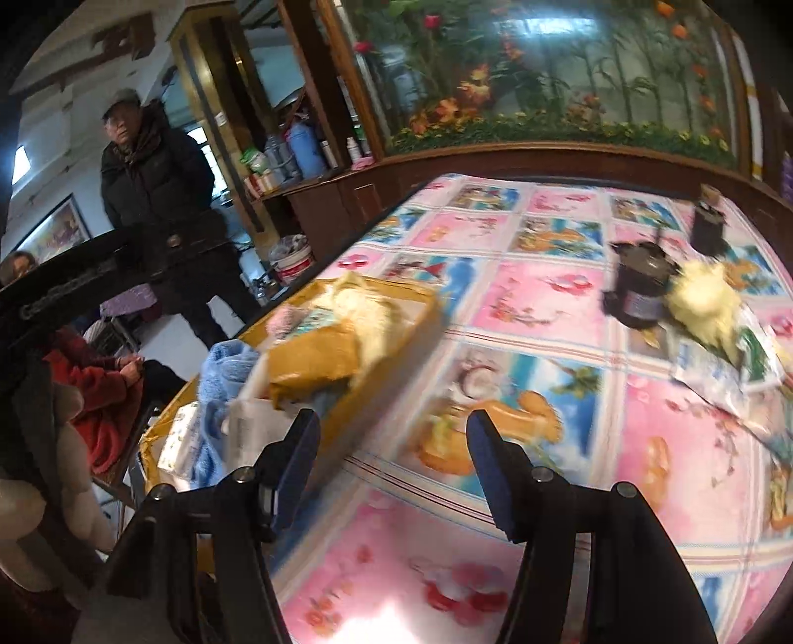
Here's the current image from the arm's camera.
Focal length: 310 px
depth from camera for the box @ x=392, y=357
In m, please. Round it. 0.22 m
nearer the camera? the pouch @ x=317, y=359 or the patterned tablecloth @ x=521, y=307 the pouch
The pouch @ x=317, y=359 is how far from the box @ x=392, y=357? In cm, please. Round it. 5 cm
